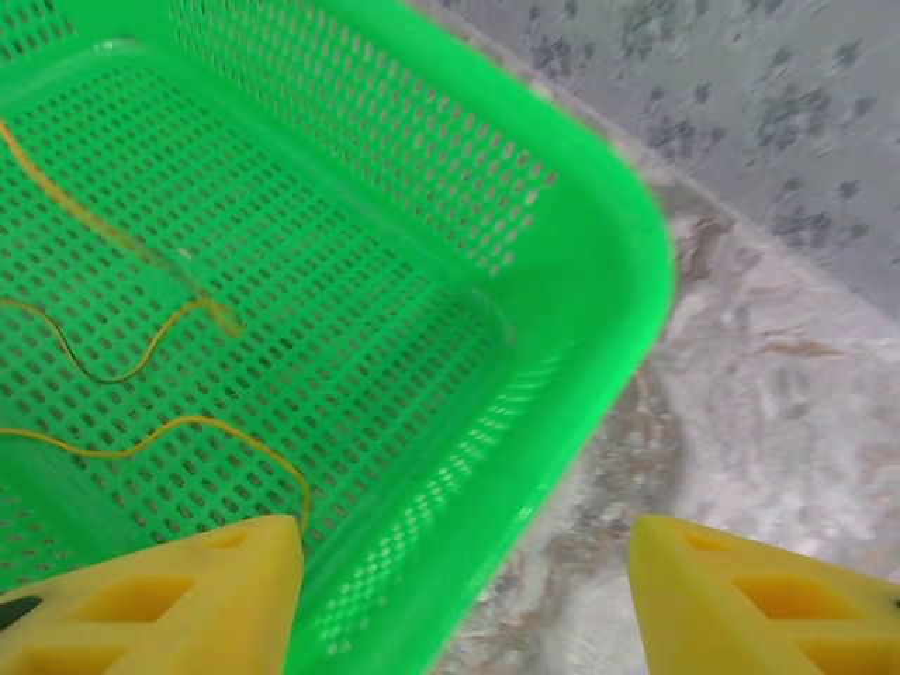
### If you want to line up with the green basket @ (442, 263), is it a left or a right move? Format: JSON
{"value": "left"}

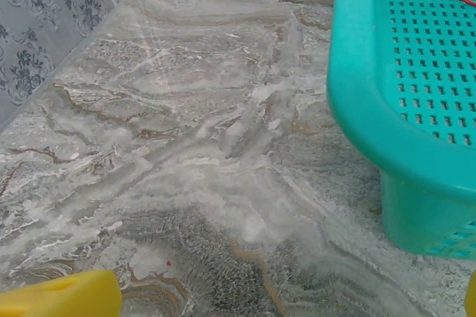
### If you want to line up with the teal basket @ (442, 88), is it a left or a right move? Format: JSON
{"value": "right"}

